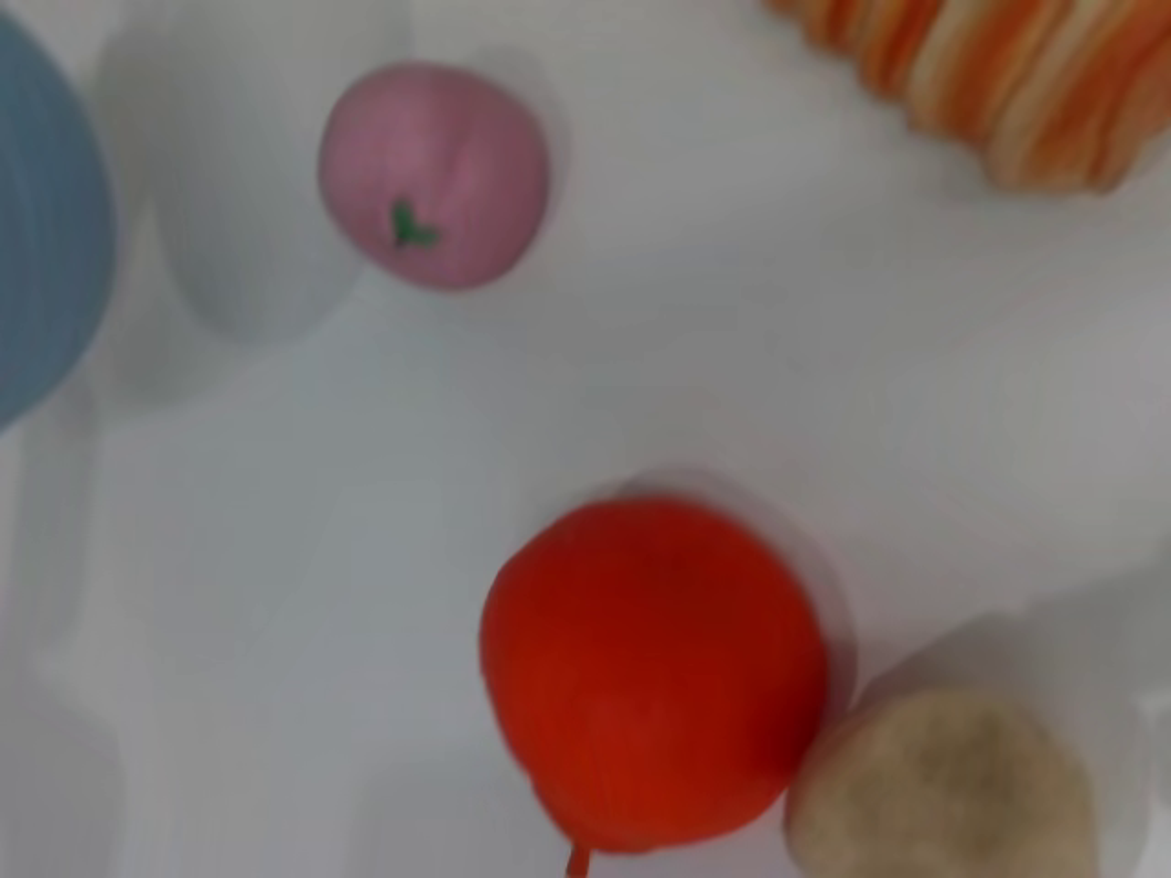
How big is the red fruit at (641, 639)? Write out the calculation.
Physical size ≈ 8.2 cm
Opposite edges: (579, 511), (733, 827)
Apparent size = √((733 - 579)² + (827 - 511)²) = 352 px
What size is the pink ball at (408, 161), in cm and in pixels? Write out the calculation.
Physical size ≈ 6.4 cm
Opposite edges: (330, 122), (539, 227)
Apparent size = √((539 - 330)² + (227 - 122)²) = 234 px
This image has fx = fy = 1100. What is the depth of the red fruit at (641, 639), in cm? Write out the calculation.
Distance from the camera = focal length · physical size / apparent size = 1100 · 8.2 / 352 = 25.6 cm
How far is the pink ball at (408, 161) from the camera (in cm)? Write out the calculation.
Distance from the camera = focal length · physical size / apparent size = 1100 · 6.4 / 234 = 30.1 cm
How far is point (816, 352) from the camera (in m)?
0.28
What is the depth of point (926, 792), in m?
0.22
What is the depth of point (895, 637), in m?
0.26
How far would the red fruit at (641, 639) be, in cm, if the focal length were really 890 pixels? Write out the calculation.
Distance from the camera = focal length · physical size / apparent size = 890 · 8.2 / 352 = 20.7 cm
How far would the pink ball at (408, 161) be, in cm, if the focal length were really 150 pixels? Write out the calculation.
Distance from the camera = focal length · physical size / apparent size = 150 · 6.4 / 234 = 4.1 cm
